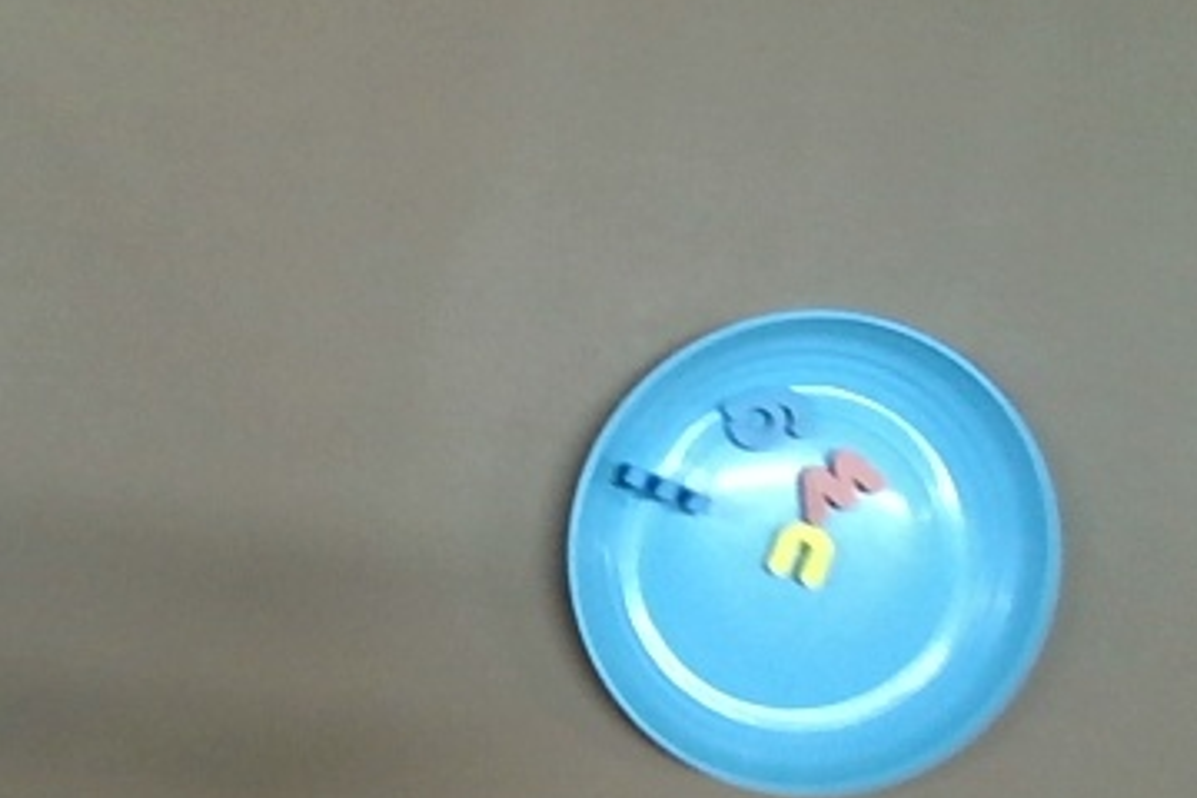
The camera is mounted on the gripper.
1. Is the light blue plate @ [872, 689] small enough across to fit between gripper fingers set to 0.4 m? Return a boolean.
True
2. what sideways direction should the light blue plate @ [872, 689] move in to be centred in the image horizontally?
Left
